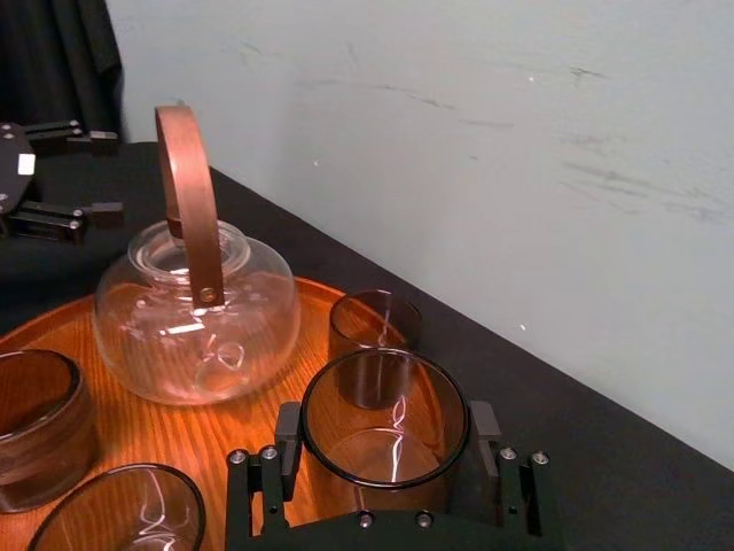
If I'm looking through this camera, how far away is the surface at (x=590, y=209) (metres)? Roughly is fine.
0.33 m
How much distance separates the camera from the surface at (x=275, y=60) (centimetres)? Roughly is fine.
53 cm
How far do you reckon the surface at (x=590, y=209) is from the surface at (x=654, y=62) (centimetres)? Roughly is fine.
10 cm
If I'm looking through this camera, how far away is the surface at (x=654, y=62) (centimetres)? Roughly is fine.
27 cm
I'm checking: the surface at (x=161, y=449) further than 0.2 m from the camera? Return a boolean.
true
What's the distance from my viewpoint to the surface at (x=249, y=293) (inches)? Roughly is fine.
12 in
